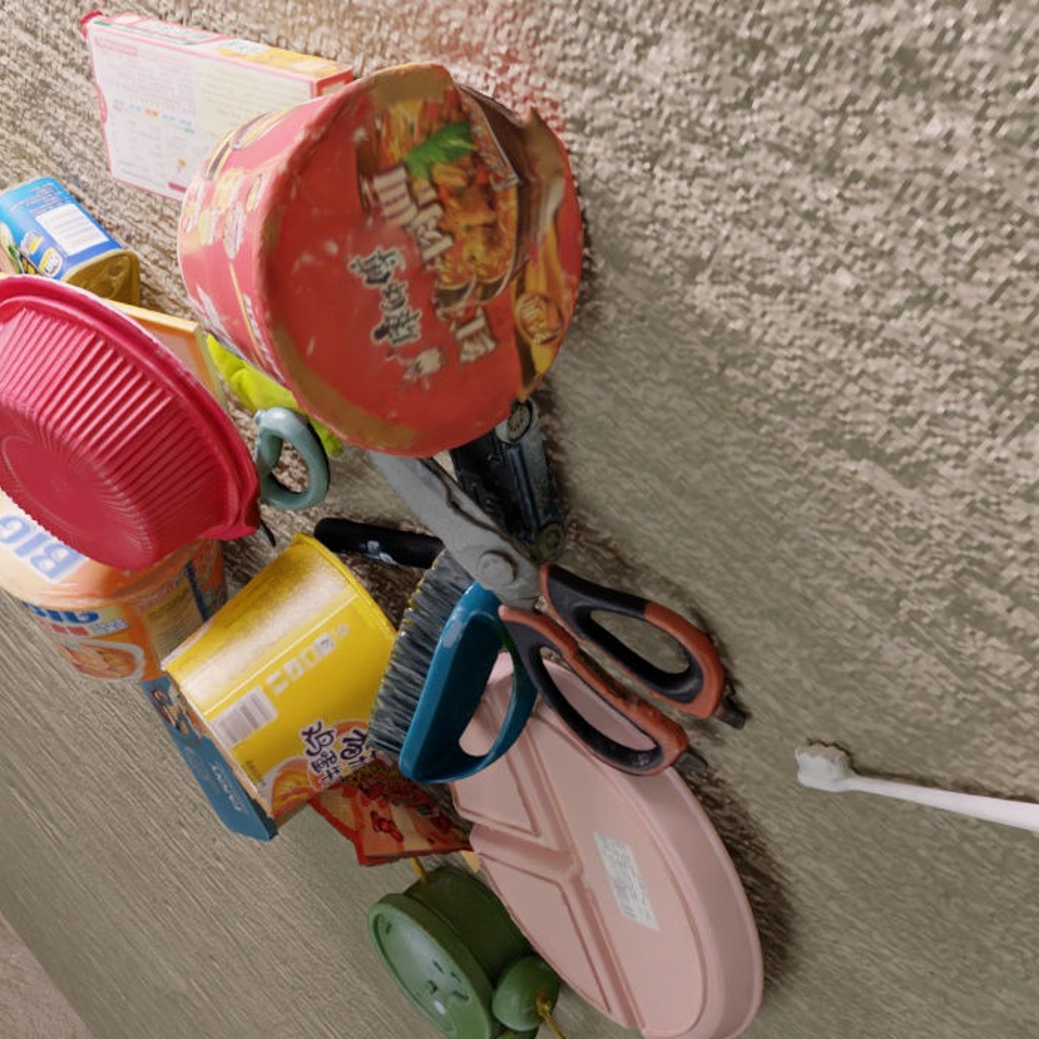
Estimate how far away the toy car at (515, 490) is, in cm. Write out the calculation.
Opposite edges: (510, 412), (559, 558)
Physical size across the line of sight: about 6.8 cm
Apparent size = sqrt((559 - 510)^2 + (558 - 412)^2) = 154 px
Focal length: about 1360 px
Distance = focal length * physical size / apparent size = 1360 * 6.8 / 154 = 60.1 cm
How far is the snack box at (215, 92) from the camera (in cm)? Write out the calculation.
Opposite edges: (84, 17), (351, 81)
Physical size across the line of sight: about 12.6 cm
Apparent size = sqrt((351 - 84)^2 + (81 - 17)^2) = 275 px
Distance = focal length * physical size / apparent size = 1360 * 12.6 / 275 = 62.3 cm
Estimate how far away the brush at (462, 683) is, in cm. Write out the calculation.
Opposite edges: (494, 596), (413, 781)
Physical size across the line of sight: about 9.8 cm
Apparent size = sqrt((494 - 413)^2 + (781 - 596)^2) = 202 px
Distance = focal length * physical size / apparent size = 1360 * 9.8 / 202 = 66.0 cm
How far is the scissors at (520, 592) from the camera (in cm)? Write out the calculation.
Opposite edges: (374, 713), (740, 713)
Physical size across the line of sight: about 15.7 cm
Apparent size = 740 - 374 = 366 px
Distance = focal length * physical size / apparent size = 1360 * 15.7 / 366 = 58.3 cm
